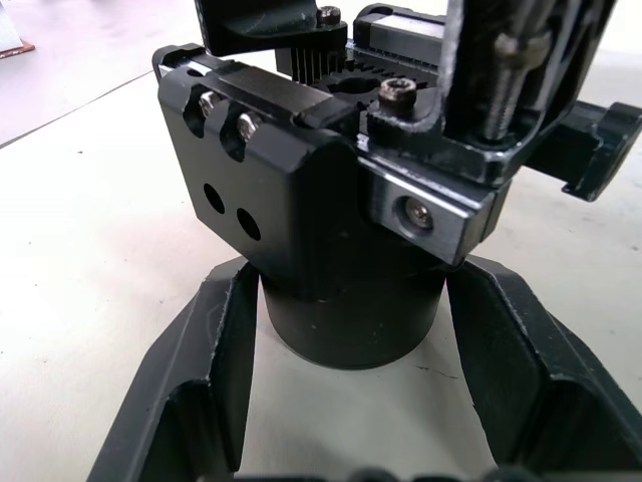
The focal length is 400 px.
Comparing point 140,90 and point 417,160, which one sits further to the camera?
point 140,90

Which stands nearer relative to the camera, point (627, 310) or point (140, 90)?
point (627, 310)

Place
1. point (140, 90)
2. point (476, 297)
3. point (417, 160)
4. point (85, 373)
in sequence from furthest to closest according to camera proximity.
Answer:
point (140, 90) → point (85, 373) → point (476, 297) → point (417, 160)

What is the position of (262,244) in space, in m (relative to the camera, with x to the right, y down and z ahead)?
(-0.010, 0.001, 0.065)

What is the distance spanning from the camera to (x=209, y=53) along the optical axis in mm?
72

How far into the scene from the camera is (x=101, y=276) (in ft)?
0.403

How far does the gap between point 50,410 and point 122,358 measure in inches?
0.74

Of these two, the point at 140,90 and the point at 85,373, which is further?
the point at 140,90

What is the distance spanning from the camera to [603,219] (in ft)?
0.433

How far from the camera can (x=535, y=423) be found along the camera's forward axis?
6.0 cm

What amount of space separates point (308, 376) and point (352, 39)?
77 millimetres

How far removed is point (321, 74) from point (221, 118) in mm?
26

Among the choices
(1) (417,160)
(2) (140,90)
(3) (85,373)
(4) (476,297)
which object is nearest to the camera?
(1) (417,160)

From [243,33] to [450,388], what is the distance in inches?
3.47

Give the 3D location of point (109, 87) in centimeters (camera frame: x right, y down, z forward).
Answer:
(-12.5, -9.0, 23.1)

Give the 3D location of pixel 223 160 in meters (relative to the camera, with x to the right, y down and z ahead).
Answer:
(-0.015, -0.013, 0.062)

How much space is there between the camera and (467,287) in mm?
80

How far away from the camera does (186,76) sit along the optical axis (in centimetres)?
6.6

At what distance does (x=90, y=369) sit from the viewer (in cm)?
10.1

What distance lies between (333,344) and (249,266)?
2.5 centimetres

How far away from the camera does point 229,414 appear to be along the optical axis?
0.063 m

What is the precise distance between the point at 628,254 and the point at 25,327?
7.16 inches

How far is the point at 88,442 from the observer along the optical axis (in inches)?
3.42
